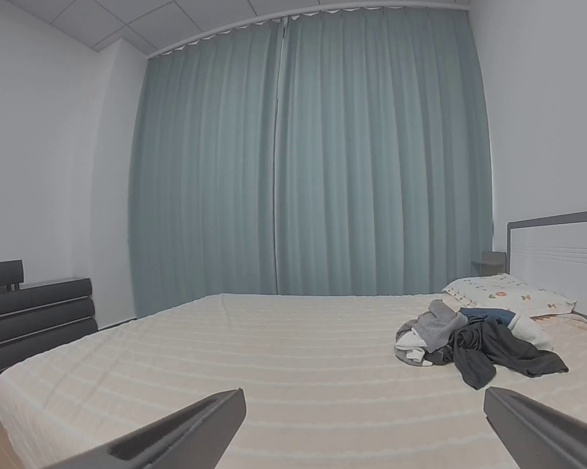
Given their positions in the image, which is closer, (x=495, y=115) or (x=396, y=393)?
(x=396, y=393)

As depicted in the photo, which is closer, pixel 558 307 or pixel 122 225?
pixel 558 307

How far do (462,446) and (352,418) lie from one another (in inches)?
8.18

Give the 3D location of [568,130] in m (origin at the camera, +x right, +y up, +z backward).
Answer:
(1.157, 0.523, -0.709)

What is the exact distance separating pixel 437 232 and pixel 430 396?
1.56 meters

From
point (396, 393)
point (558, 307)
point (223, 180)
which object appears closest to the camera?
point (396, 393)

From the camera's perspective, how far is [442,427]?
32.8 centimetres

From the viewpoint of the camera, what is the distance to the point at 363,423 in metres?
0.39

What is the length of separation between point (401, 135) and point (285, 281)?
1.45m

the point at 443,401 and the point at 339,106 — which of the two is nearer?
the point at 443,401

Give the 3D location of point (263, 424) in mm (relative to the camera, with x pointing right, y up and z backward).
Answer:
(-74, -350, -423)

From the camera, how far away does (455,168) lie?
170.5cm

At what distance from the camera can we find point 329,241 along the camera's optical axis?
197.0cm

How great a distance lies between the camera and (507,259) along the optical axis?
50.36 inches

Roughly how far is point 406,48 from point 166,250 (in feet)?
9.06

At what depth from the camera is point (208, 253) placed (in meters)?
2.29

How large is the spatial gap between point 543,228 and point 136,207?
328.3 centimetres

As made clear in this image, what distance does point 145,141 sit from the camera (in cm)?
258.6

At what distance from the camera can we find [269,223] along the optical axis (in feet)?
6.93

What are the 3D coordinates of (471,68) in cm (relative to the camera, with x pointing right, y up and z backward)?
(135.5, 144.8, -164.9)

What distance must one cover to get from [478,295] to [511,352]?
572mm

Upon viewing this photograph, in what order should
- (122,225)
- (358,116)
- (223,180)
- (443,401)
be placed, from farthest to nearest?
(122,225)
(223,180)
(358,116)
(443,401)

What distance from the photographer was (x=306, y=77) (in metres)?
2.08
